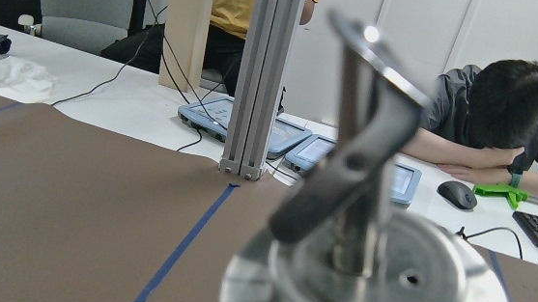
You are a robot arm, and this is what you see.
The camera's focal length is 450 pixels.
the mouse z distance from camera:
42.5 inches.
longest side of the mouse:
3.6 inches.
